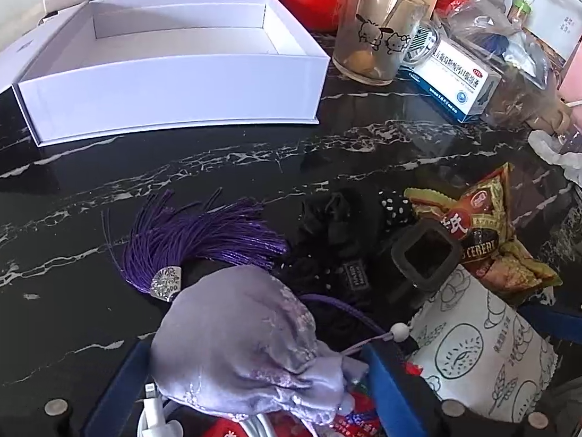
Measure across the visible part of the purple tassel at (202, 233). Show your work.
Real size ≈ 8.8 cm
Endpoints: (115, 261), (262, 215)
Size in pixels = √((262 − 115)² + (261 − 215)²) = 154 px
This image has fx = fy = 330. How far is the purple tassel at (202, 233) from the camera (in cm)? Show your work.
Depth = focal length × real size ÷ size in pixels = 330 × 8.8 ÷ 154 = 18.9 cm
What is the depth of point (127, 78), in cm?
18.4
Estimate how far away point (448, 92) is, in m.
0.298
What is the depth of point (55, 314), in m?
0.144
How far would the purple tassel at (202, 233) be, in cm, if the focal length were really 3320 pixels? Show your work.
Depth = focal length × real size ÷ size in pixels = 3320 × 8.8 ÷ 154 = 189.7 cm
